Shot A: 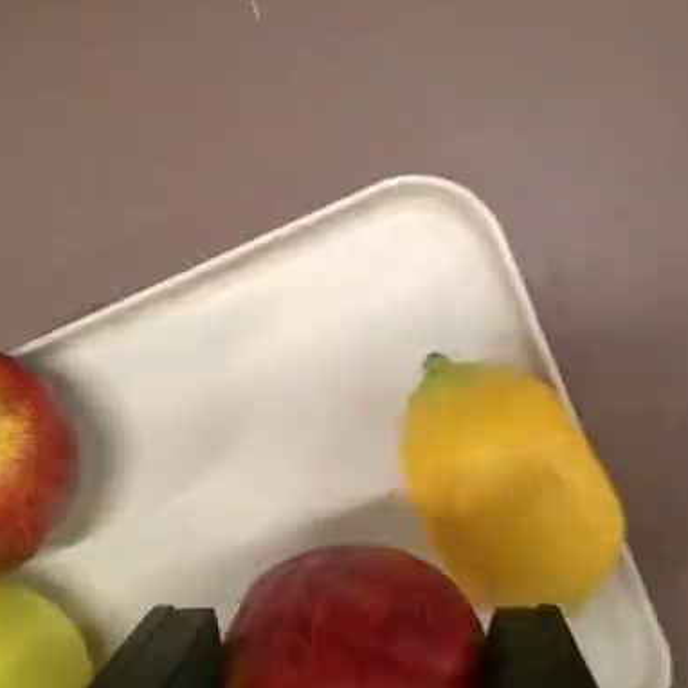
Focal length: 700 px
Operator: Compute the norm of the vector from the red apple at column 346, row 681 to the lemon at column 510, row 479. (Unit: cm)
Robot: around 8.8 cm
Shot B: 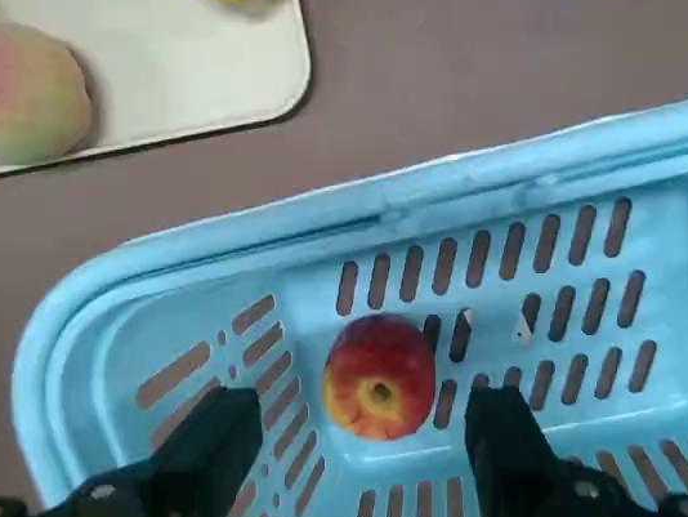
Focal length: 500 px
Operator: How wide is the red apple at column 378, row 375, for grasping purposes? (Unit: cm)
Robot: around 6.2 cm
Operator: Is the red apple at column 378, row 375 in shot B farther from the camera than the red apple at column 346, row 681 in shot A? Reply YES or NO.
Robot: YES
